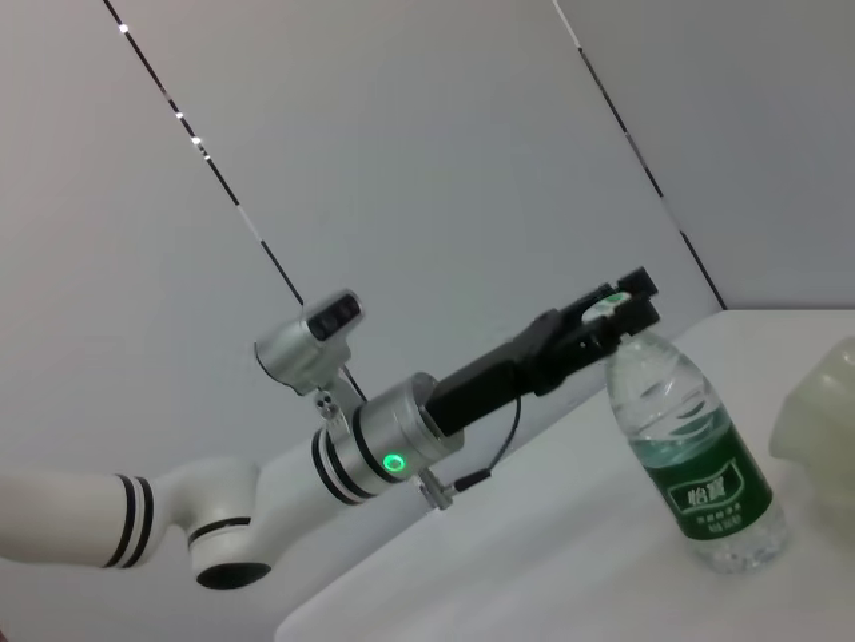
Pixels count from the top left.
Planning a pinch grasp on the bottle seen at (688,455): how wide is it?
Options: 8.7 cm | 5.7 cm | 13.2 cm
5.7 cm
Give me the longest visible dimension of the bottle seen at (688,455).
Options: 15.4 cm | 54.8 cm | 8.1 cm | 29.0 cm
15.4 cm
